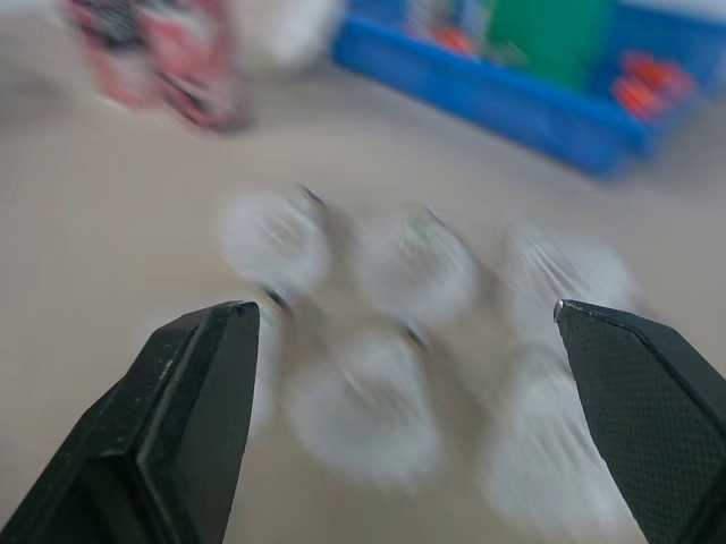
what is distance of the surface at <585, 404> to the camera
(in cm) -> 9.0 centimeters
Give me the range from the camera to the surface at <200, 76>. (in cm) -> 36.9 centimeters
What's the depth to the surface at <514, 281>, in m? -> 0.268 meters
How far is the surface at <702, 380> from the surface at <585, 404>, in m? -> 0.028 meters
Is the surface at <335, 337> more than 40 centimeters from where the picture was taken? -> no
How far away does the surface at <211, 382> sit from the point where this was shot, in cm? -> 6.8 centimeters
